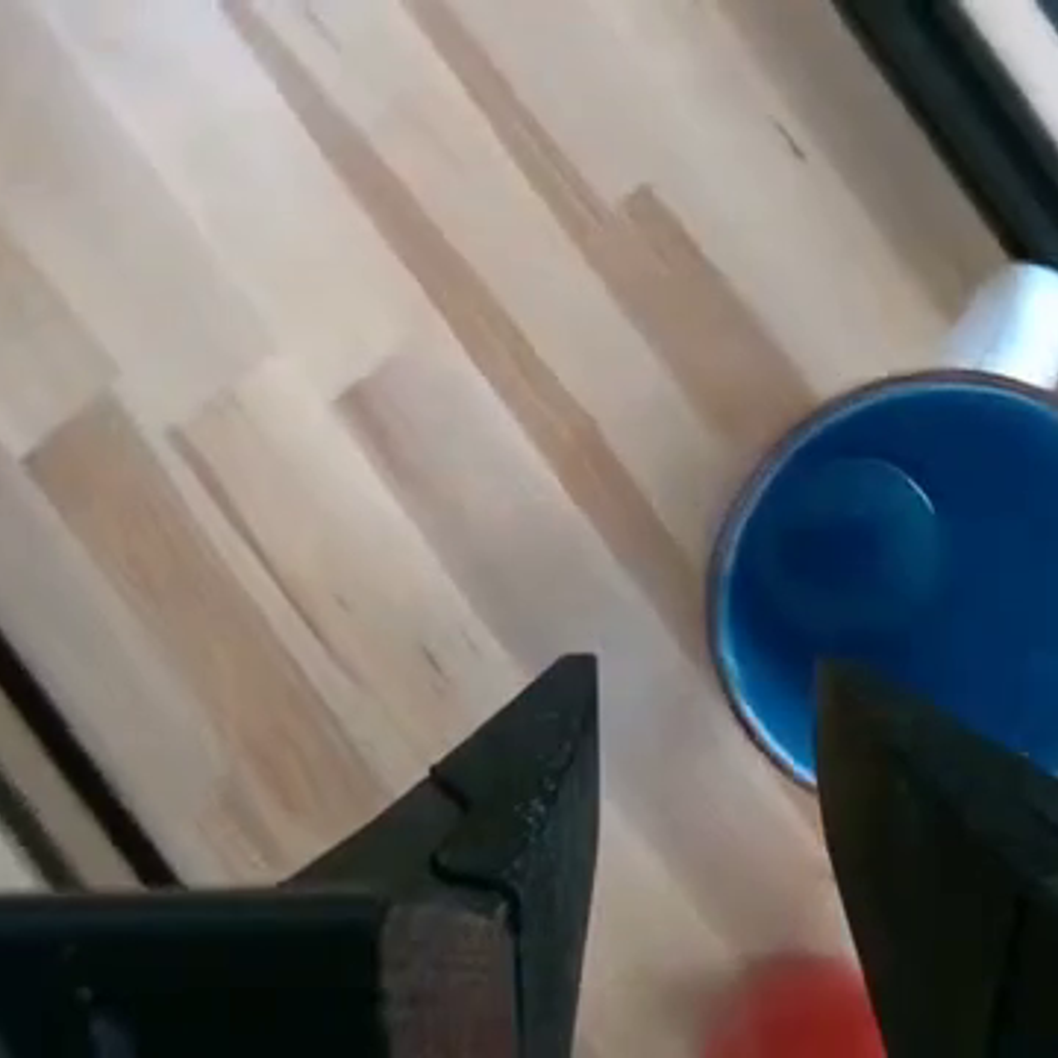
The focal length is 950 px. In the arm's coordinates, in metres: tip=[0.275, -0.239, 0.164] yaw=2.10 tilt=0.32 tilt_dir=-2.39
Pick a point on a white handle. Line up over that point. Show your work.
White handle: at (1021, 324)
Where the gripper would land: (708, 611)
Error right in the image ≈ 0.064 m
Error up in the image ≈ 0.056 m
Image right, in the arm's axes = (cos(yaw), sin(yaw)) = (cos(2.10), sin(2.10)) = (-0.505, 0.863)
Image up, in the arm's axes = (-sin(yaw), cos(yaw)) = (-0.863, -0.505)
Move = error right × image right + error up × image up = 0.064 × (-0.505, 0.863) + 0.056 × (-0.863, -0.505) = (-0.081, 0.027) m
Goal = tip + move = (0.275, -0.239) + (-0.081, 0.027) = (0.194, -0.212) m
Distance to move = √((-0.081)² + 0.027²) = 0.085 m
Lined up to begin with (within 0.02 m)? 0.085 ≥ 0.02, so no
